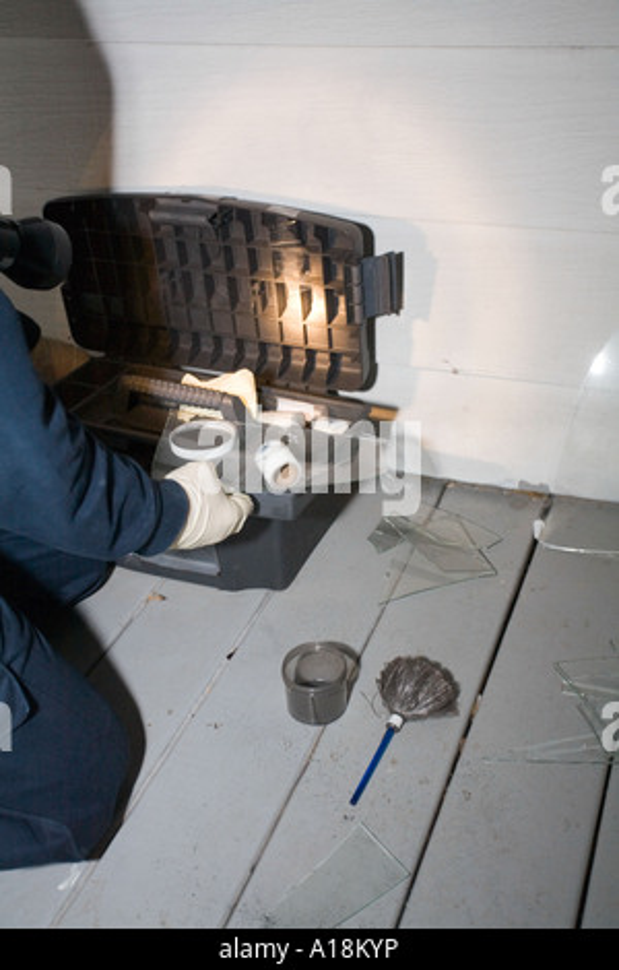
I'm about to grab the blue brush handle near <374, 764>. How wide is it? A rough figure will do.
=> 1 centimeter.
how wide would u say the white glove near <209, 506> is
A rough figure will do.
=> 11 centimeters.
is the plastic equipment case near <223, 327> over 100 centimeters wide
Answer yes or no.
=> No.
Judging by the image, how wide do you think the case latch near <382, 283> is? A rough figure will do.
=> 6 centimeters.
